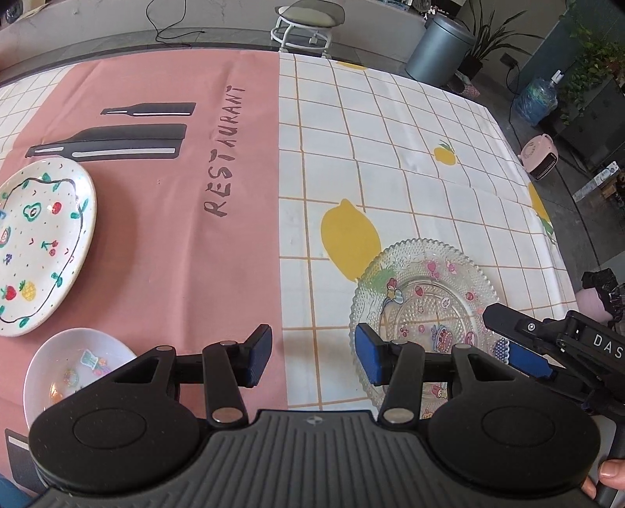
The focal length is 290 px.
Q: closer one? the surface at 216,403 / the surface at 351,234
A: surface at 216,403
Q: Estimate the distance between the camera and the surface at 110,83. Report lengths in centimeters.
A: 22.4
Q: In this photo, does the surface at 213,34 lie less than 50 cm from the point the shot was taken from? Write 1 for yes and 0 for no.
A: 0
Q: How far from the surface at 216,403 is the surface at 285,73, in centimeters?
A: 34.2
